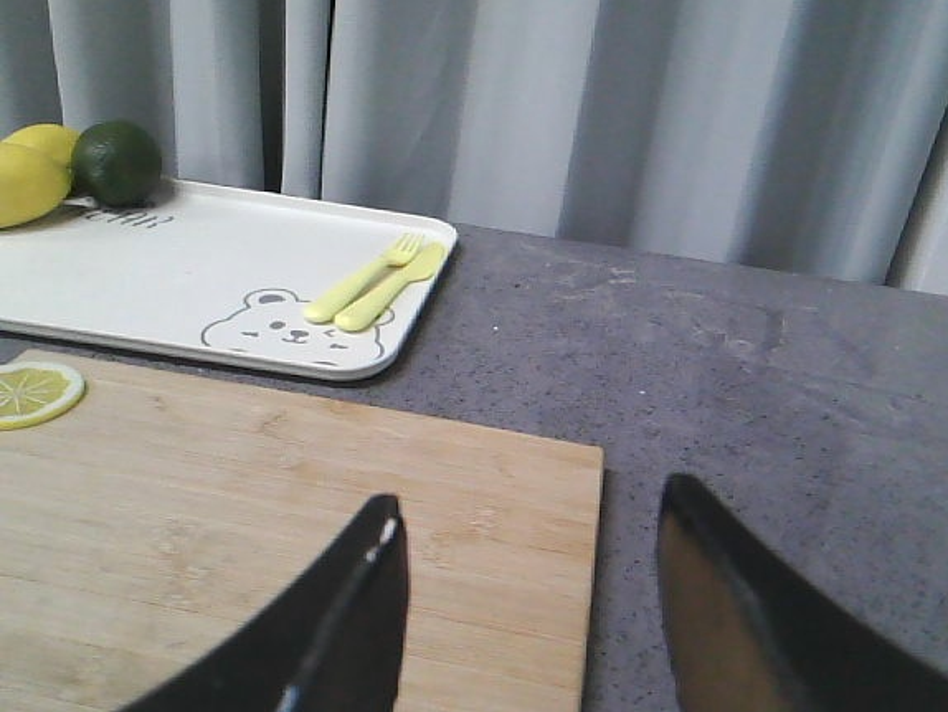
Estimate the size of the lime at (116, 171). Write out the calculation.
True size ~ 6.8 cm
Edges: (116, 121), (116, 205)
Apparent size = 205 - 121 = 84 px
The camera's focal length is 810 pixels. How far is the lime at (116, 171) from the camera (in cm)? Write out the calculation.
Distance from the camera = focal length * true size / apparent size = 810 * 6.8 / 84 = 65.6 cm
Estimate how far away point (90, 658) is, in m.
0.29
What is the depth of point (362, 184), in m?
0.76
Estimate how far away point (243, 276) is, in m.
0.59
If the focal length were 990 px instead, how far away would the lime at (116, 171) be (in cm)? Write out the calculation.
Distance from the camera = focal length * true size / apparent size = 990 * 6.8 / 84 = 80.1 cm
